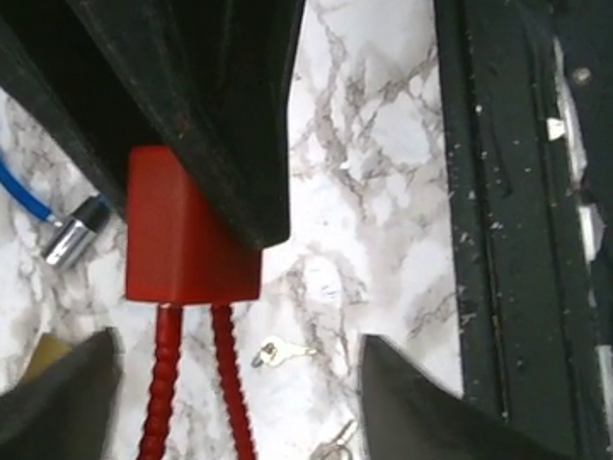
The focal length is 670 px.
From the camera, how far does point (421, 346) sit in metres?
0.463

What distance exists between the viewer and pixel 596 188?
0.475m

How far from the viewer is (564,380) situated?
1.463ft

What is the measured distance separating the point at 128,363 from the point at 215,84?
0.408 meters

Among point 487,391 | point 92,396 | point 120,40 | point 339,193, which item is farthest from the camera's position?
point 339,193

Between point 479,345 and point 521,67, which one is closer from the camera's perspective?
point 479,345

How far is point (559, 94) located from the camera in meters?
0.497

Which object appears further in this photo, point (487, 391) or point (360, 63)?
point (360, 63)

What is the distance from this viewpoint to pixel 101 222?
505mm

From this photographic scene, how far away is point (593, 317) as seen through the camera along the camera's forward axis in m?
0.454

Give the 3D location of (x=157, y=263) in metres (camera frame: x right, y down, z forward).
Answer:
(-0.028, 0.006, 0.125)

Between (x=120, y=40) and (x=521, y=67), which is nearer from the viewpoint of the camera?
(x=120, y=40)

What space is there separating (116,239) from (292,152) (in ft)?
0.497

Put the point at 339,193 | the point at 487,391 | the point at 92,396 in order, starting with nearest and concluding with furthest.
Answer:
the point at 92,396, the point at 487,391, the point at 339,193

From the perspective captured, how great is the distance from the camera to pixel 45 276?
1.680 ft

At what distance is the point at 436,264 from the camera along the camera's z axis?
1.561 feet

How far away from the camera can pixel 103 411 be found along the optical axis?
0.426 ft

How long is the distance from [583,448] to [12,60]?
0.431m

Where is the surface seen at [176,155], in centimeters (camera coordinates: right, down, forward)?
(-2.3, -1.3, 11.8)

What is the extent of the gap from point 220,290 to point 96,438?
0.121 feet

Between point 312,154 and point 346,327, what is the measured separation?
134mm

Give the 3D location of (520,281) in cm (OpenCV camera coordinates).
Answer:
(14.7, 3.6, 46.7)

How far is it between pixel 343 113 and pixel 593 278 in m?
0.213
